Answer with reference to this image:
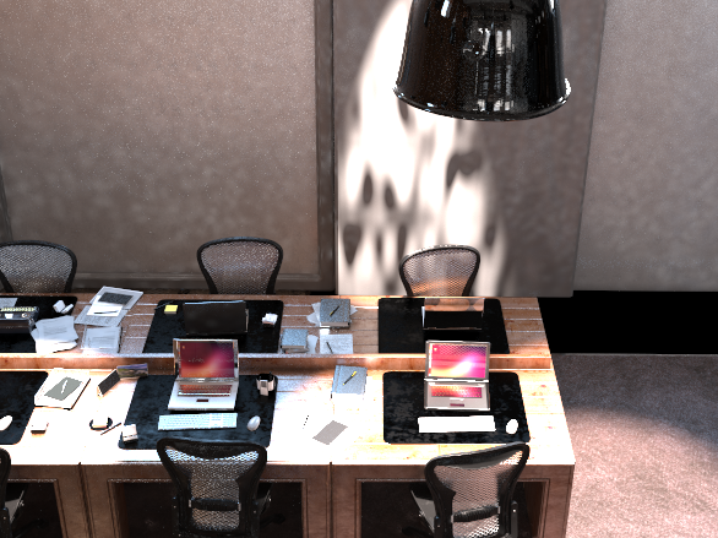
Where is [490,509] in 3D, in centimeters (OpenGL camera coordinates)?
(72, -130, -589)

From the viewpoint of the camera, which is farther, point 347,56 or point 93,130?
point 93,130

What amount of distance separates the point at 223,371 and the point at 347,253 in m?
2.16

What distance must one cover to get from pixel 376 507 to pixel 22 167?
12.9 feet

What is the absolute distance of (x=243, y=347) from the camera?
702 cm

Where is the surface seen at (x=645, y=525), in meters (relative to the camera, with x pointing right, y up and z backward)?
(1.77, -1.59, -6.67)

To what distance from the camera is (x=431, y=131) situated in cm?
797

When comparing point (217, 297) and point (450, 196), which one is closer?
point (217, 297)

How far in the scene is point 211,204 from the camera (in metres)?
8.69

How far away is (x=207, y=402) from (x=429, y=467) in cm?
150

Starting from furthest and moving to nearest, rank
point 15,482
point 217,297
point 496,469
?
point 217,297 > point 15,482 > point 496,469

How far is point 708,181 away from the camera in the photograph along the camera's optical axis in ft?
27.9

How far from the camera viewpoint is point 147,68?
8.11 meters

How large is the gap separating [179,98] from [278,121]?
2.48 feet

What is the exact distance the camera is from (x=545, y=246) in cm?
846

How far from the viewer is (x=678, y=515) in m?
6.73

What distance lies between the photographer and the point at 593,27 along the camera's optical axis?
7.54 metres

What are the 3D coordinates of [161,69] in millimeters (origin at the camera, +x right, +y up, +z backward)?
(-1458, 1479, -8113)

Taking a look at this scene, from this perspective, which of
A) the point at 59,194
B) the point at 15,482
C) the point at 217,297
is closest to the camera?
the point at 15,482

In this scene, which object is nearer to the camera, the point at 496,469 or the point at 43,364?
the point at 496,469

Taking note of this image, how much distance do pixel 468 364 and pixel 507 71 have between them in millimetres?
4282

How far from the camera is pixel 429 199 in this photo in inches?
325

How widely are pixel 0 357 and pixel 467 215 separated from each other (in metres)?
3.51
